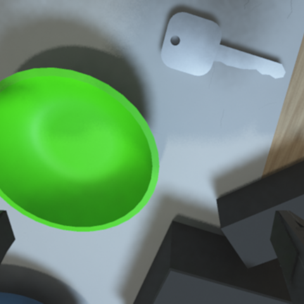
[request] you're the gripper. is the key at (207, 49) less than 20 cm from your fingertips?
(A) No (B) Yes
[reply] (B) Yes
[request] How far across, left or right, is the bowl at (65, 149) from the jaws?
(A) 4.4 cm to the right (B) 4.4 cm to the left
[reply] (B) 4.4 cm to the left
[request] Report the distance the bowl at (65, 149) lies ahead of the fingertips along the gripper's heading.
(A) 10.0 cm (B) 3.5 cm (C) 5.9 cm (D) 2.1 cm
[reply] (C) 5.9 cm
